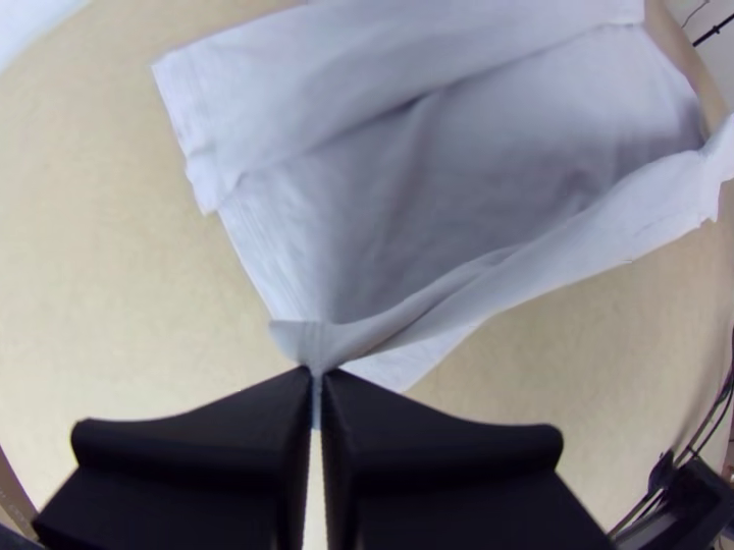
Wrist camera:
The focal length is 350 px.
[request] How far would I have to move to get from pixel x=532, y=17 to pixel x=354, y=107 in a straight line? (in cm) Digits only.
[reply] 22.6
[request] By how much does the camera's distance to pixel x=225, y=342 exceed its distance to pixel x=280, y=404? (in cm) Digits only.
[reply] 13.6
[request] Check whether the distance from the camera to pixel x=145, y=162 is below 30 centimetres. (Y/N)
[reply] Y
[request] Need depth of pixel x=354, y=107 from the camera. (in cm) Digits only.
[reply] 21.9
[request] Which is farther from the spot the photo was taken from, pixel x=105, y=94 or pixel x=532, y=17?
[reply] pixel x=532, y=17
[request] What's the distance from my viewpoint to pixel x=133, y=120? (in cm) Digits only.
[reply] 19.8
[request] Please give distance of pixel x=280, y=404 from pixel x=133, y=120. (in cm) Digits only.
[reply] 24.6
[request] In the actual world, pixel x=225, y=342 is how far from pixel x=145, y=162? (in cm) Digits only.
[reply] 13.7
